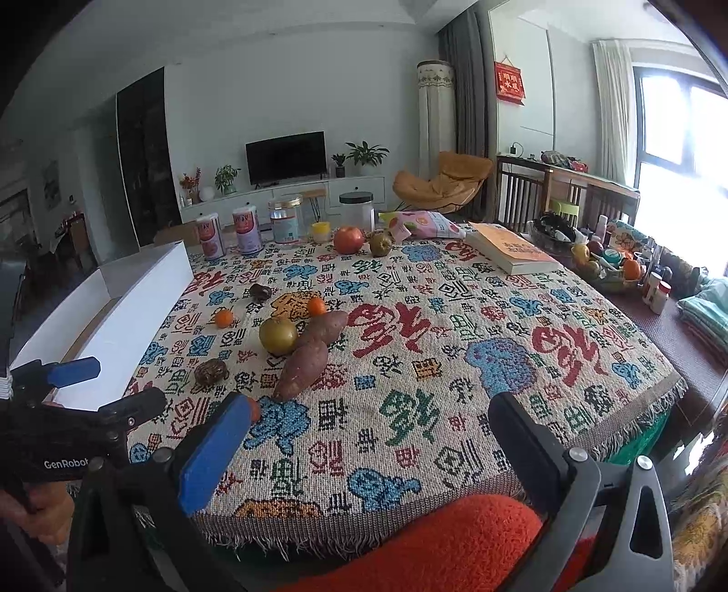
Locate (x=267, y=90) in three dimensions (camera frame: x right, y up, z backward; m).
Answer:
(-1.098, 2.418, -2.186)

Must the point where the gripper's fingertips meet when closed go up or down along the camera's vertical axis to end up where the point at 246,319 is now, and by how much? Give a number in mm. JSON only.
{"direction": "up", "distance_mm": 26}

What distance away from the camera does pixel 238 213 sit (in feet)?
2.03

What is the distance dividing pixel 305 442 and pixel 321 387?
74 millimetres

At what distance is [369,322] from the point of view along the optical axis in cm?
40.9

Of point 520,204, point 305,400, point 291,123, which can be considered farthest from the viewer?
point 291,123

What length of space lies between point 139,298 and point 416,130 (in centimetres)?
318.3

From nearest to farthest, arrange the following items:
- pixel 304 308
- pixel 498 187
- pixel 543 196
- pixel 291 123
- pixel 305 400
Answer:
pixel 305 400 → pixel 304 308 → pixel 543 196 → pixel 498 187 → pixel 291 123

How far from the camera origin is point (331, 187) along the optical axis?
2.75m

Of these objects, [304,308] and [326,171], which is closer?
[304,308]

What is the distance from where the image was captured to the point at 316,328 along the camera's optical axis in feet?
1.16

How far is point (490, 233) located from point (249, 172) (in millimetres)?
2937

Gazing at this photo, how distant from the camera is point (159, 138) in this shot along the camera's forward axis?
2.05 m

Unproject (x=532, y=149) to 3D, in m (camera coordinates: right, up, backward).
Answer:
(1.603, 1.599, -2.050)

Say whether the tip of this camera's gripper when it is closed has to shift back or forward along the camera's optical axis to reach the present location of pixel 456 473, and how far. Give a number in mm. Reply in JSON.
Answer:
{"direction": "forward", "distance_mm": 81}

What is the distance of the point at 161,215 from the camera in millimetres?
2576

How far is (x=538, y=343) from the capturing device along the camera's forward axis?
343 mm

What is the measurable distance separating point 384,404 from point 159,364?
345 mm

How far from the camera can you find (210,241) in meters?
0.65

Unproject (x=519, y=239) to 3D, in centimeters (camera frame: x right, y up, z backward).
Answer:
(38.5, 18.9, -62.6)

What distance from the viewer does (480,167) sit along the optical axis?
2077 millimetres

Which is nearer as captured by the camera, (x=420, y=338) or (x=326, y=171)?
(x=420, y=338)

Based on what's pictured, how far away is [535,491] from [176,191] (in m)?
3.62

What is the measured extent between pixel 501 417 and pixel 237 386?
305mm

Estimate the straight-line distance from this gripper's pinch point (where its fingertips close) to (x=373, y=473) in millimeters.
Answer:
139

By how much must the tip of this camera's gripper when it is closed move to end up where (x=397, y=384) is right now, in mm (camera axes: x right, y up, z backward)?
(32, -43, -178)

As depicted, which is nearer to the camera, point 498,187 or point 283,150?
point 498,187
